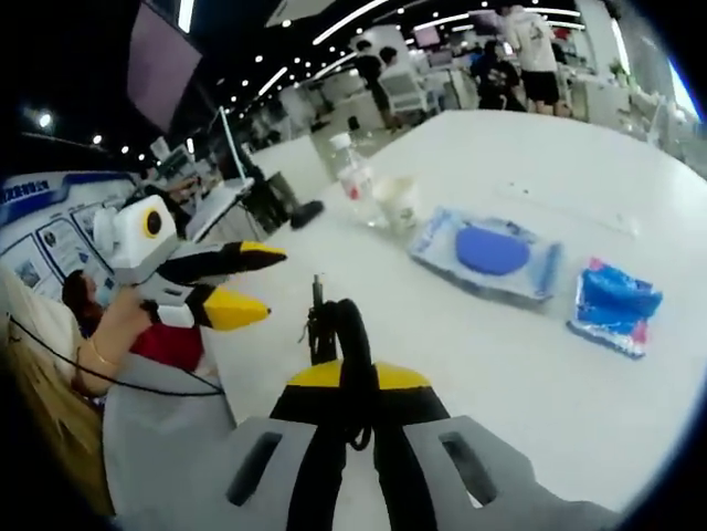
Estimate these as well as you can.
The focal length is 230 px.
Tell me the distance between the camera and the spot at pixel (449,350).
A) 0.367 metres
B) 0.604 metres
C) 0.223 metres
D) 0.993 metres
C

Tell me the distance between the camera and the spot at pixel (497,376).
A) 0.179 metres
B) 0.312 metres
A

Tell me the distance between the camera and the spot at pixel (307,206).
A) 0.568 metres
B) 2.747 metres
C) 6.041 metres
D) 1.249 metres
A

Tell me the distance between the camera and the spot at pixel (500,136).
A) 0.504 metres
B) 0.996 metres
A

